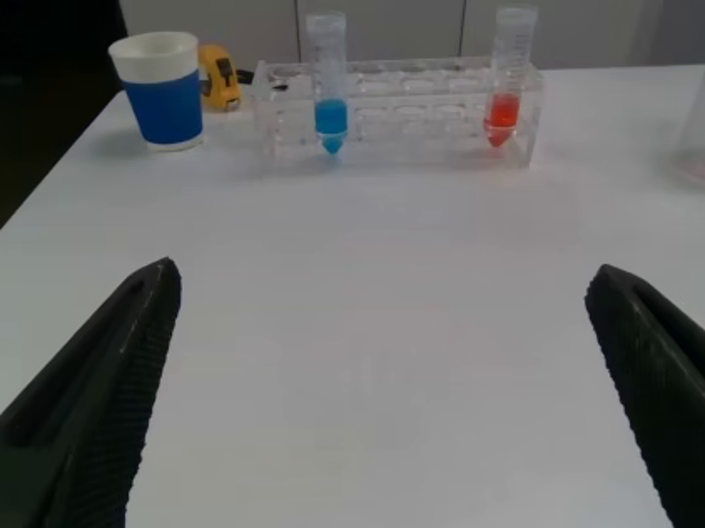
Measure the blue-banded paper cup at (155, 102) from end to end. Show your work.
Actual span ≈ 10.5 cm
Edge pixels: (153, 34), (158, 149)
Apparent span = √((158 - 153)² + (149 - 34)²) = 115 px
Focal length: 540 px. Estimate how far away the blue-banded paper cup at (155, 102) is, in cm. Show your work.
Distance = focal length · actual span / apparent span = 540 · 10.5 / 115 = 49.3 cm
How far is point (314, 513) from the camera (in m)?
0.232
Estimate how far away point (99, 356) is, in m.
0.086
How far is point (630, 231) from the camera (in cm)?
38.5
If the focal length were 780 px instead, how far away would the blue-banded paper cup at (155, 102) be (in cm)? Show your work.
Distance = focal length · actual span / apparent span = 780 · 10.5 / 115 = 71.2 cm
